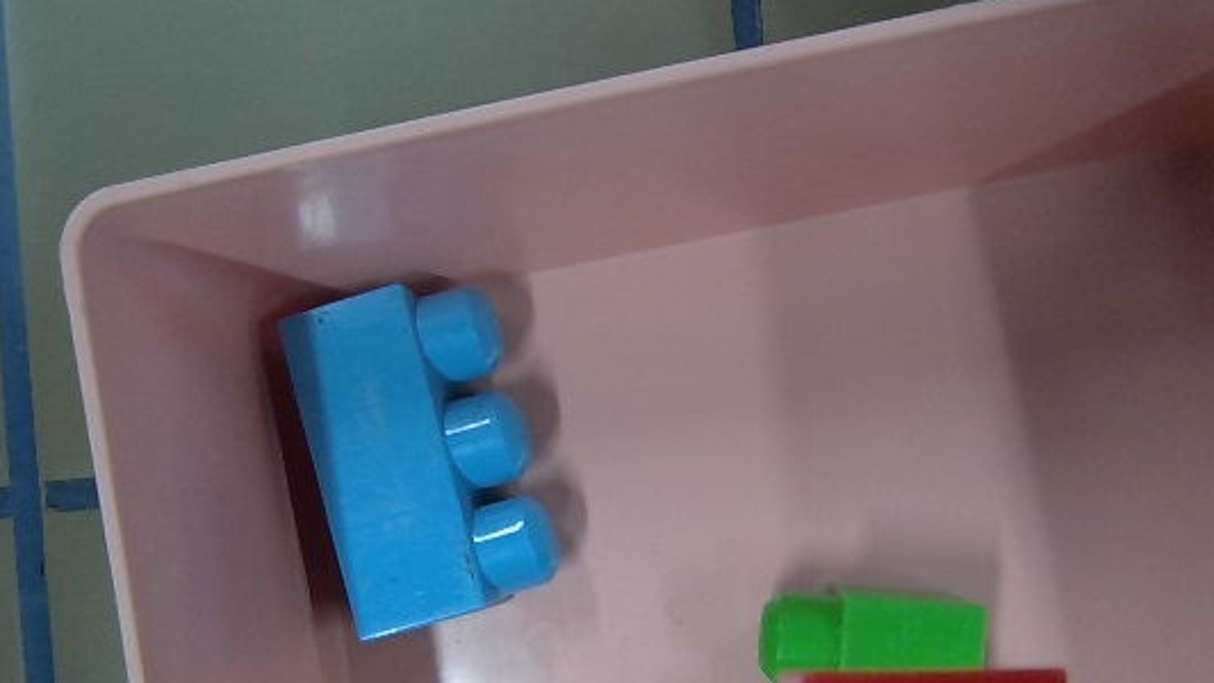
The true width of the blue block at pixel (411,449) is 5.9 cm.
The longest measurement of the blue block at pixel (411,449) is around 9.4 cm.
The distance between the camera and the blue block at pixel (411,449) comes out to 29.7 cm.
